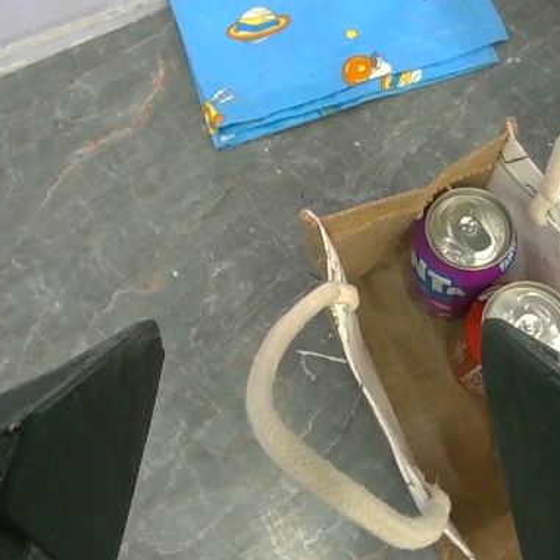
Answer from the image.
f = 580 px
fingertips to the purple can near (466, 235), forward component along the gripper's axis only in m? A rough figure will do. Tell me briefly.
0.15 metres along the approach axis.
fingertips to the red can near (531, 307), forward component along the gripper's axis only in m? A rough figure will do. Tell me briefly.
0.10 metres along the approach axis.
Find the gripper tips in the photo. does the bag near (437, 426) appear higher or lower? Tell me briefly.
In the photo, the bag near (437, 426) appears lower than the gripper tips.
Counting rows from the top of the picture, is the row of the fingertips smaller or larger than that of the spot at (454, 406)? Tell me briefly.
The row number is smaller for the fingertips.
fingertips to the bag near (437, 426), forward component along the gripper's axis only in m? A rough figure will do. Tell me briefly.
0.09 metres along the approach axis.
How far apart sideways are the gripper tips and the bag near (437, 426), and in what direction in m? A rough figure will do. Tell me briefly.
Approximately 0.08 metres right.
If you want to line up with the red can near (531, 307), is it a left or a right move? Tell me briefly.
Hmm, right.
